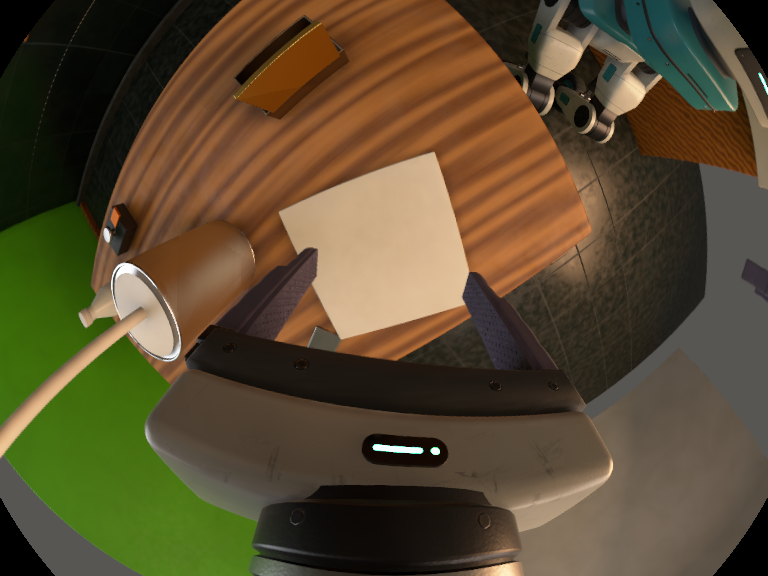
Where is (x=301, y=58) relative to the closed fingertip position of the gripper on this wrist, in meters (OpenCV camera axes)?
(-0.091, -0.222, -0.021)

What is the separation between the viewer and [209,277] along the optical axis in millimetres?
284

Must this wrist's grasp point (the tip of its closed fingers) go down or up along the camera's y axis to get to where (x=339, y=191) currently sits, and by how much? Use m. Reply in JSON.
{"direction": "up", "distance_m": 0.122}

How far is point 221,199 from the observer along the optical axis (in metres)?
0.356

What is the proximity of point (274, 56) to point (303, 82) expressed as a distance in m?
0.083

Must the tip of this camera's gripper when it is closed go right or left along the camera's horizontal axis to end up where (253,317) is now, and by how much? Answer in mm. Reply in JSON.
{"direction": "left", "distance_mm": 64}

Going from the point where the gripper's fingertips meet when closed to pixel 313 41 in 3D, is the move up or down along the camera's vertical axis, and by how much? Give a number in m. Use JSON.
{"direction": "up", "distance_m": 0.227}

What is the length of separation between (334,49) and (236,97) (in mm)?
123

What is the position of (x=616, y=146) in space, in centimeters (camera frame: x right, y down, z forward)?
(122.9, -74.8, 85.9)

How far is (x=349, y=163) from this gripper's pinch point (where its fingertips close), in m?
0.210

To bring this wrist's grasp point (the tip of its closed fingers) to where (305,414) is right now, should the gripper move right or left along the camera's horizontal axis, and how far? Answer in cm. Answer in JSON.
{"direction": "left", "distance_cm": 2.5}

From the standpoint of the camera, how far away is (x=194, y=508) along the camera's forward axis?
90.1 cm

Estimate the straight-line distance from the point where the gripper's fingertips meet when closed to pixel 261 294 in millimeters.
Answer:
110

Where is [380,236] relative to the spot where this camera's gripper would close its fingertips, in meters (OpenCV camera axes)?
(-0.012, -0.062, 0.163)

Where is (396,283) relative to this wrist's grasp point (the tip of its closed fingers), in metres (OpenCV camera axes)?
(0.012, 0.005, 0.194)

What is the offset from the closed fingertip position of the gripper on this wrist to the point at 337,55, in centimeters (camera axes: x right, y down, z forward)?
(-6.1, -26.1, 1.3)

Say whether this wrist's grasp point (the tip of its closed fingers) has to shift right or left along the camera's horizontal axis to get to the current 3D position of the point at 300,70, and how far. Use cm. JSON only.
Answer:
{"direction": "left", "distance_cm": 9.8}

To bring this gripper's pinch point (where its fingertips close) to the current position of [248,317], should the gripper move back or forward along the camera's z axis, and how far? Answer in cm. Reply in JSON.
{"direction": "back", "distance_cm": 10.5}

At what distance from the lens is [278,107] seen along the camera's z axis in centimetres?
25.5

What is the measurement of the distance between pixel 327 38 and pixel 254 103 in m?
0.103
